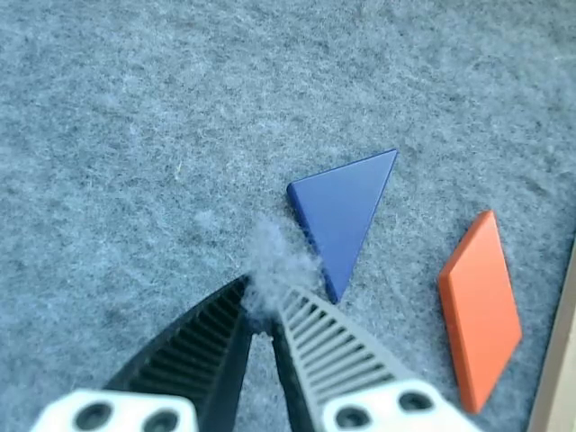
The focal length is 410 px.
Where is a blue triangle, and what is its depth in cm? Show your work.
Position in the image: (347, 211)
Edges: (288, 197), (369, 227)
Size in pixels = √((369 - 288)² + (227 - 197)²) = 86 px
Physical size ≈ 3.1 cm
Depth = focal length × physical size / size in pixels = 410 × 3.1 / 86 = 14.8 cm
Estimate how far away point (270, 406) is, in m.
0.135
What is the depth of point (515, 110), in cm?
17.6
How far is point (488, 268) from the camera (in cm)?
14.8
